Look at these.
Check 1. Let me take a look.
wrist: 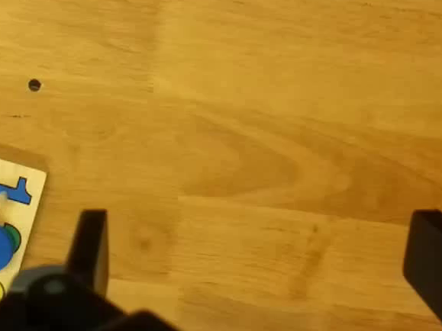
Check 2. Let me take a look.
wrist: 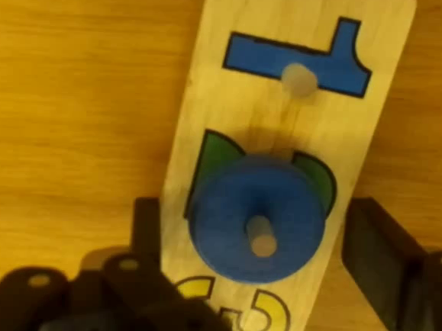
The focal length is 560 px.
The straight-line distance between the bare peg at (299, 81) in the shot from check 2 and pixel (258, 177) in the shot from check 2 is 2.8 cm.
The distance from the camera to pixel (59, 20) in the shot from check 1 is 40.0 cm.
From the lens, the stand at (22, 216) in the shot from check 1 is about 41.2 cm away.
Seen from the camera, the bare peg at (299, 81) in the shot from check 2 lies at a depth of 15.3 cm.
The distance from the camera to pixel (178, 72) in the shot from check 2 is 16.0 cm.
